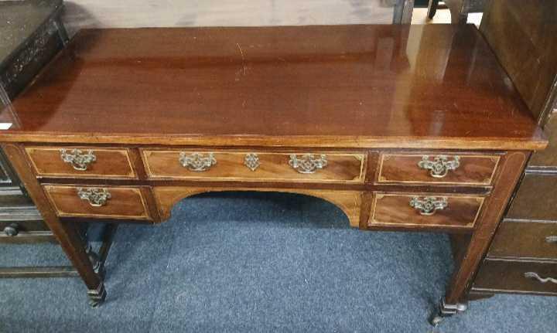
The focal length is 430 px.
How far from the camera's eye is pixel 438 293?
1.42 metres

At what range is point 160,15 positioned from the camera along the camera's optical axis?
4.43 feet

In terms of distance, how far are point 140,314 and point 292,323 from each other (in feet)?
1.64

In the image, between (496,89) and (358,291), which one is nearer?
(496,89)

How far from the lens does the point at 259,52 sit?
1166 millimetres

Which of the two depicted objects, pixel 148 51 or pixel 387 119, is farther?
pixel 148 51

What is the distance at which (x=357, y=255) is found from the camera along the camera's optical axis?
5.06ft

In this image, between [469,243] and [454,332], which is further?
[454,332]

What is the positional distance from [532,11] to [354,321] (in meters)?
0.99

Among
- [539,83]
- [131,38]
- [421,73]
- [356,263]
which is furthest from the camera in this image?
[356,263]

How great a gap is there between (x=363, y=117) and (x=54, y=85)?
30.3 inches

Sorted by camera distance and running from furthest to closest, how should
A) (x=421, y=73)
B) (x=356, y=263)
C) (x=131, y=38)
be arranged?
(x=356, y=263), (x=131, y=38), (x=421, y=73)

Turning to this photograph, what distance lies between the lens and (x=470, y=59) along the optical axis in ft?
3.63

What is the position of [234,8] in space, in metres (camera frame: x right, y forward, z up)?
(-0.14, 1.33, 0.50)

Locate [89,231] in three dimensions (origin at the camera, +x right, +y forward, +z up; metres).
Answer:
(-0.69, 1.55, -0.24)

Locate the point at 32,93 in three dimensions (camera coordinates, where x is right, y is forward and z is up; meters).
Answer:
(-0.61, 1.05, 0.18)

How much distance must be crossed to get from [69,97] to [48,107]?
5 cm

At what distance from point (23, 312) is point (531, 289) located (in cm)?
162

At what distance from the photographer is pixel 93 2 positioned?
1322mm

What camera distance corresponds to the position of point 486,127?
35.1 inches

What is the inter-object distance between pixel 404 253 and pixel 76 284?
3.85 feet

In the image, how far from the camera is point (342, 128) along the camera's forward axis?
0.91m

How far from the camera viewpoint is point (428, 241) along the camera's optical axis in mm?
1580
